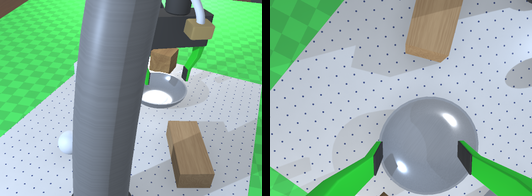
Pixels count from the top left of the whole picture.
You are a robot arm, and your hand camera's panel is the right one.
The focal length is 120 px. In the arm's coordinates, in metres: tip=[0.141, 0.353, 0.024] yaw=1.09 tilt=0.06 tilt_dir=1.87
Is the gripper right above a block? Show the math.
Block: pixel (434, 25)
Spot straight below the gripper: (416, 134)
Gap right in the picture ~ 0.017 m
Gap up in the picture ~ 0.138 m
Picture right, in the arm's axes = (cos(yaw), sin(yaw)) = (cos(1.09), sin(1.09)) = (0.462, 0.887)
Picture up, in the arm's axes = (-sin(yaw), cos(yaw)) = (-0.887, 0.462)
Move = gap right * picture right + gap up * picture up = 0.017 * (0.462, 0.887) + 0.138 * (-0.887, 0.462) = (-0.115, 0.079) m
Target = tip + move = (0.141, 0.353) + (-0.115, 0.079) = (0.026, 0.432) m
Distance to move = sqrt((-0.115)**2 + 0.079**2) = 0.140 m
Lined up (within 0.02 m)? 0.140 >= 0.02, so no
